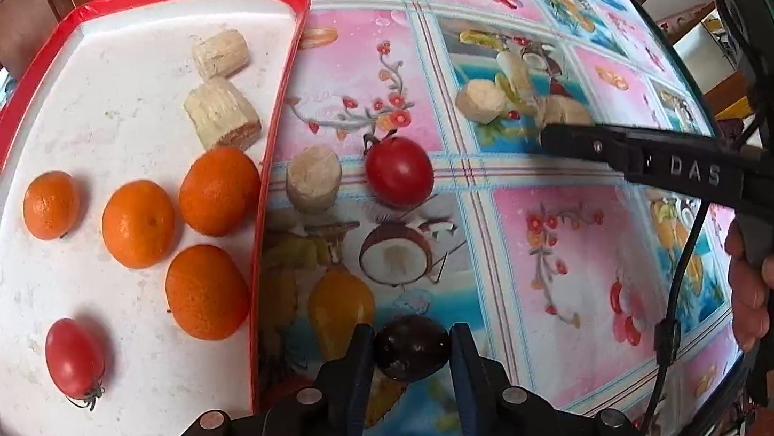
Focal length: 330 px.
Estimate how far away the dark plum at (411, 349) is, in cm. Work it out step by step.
Physical size ~ 2.5 cm
Opposite edges: (396, 317), (426, 378)
Size in pixels = sqrt((426 - 396)**2 + (378 - 317)**2) = 68 px
Distance from the camera = focal length * physical size / size in pixels = 330 * 2.5 / 68 = 12.1 cm
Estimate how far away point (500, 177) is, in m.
0.179
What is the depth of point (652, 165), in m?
0.093
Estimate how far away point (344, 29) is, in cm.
18.1
